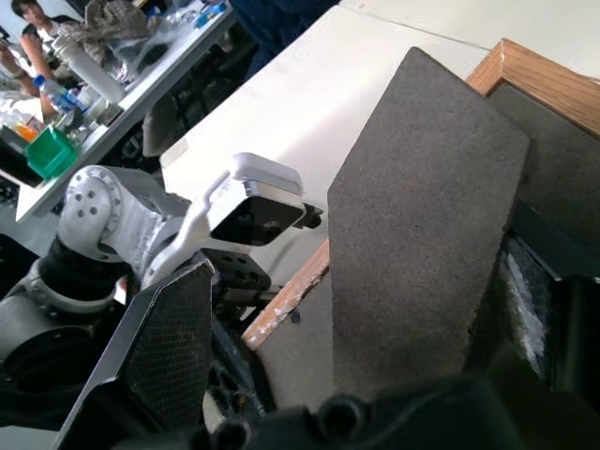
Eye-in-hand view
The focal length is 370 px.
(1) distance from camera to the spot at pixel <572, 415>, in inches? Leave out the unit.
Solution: 1.9
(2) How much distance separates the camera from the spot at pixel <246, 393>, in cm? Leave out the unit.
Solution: 15.3
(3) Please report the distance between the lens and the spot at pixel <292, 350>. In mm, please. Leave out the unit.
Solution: 150
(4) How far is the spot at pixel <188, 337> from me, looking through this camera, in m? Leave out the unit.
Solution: 0.086
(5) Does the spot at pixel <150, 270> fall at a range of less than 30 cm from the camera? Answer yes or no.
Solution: yes
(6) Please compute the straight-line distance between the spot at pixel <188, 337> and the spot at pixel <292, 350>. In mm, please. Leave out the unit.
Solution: 72
